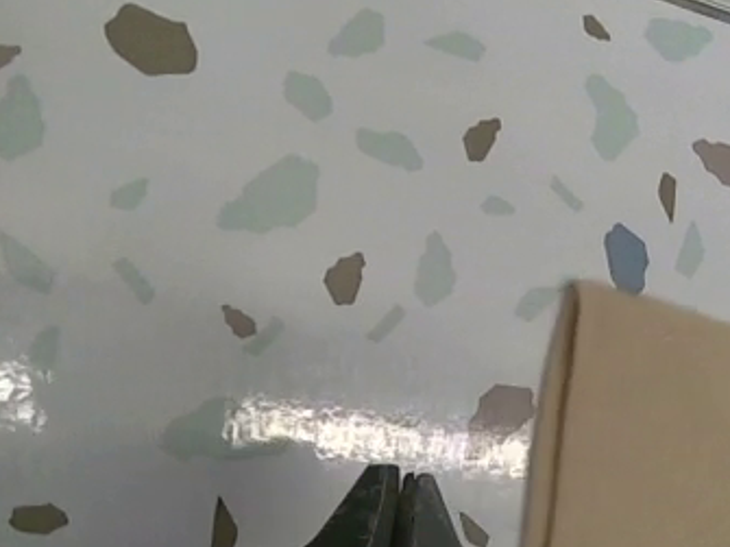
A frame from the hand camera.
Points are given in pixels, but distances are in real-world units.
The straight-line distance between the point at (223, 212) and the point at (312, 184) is 2.1 centimeters.
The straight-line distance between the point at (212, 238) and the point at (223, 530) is 6.2 centimeters.
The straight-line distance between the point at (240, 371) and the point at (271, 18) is 7.9 centimeters.
